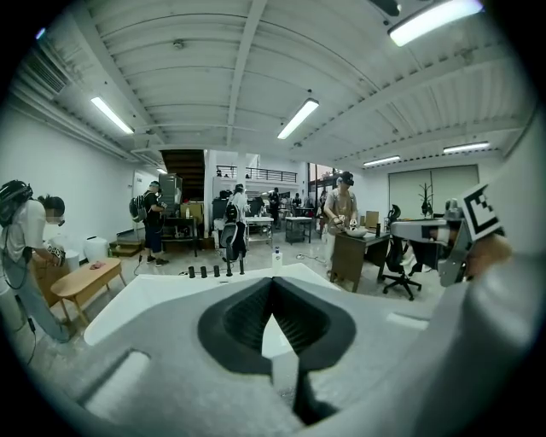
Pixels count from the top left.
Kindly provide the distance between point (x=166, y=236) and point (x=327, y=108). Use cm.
422.2 centimetres
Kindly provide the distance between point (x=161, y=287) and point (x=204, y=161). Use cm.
369.0 centimetres
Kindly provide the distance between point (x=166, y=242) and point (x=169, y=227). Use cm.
38.1 centimetres
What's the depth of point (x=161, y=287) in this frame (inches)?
28.6 inches
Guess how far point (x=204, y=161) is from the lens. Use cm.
346.2 centimetres
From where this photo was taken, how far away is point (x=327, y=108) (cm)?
176.8 centimetres
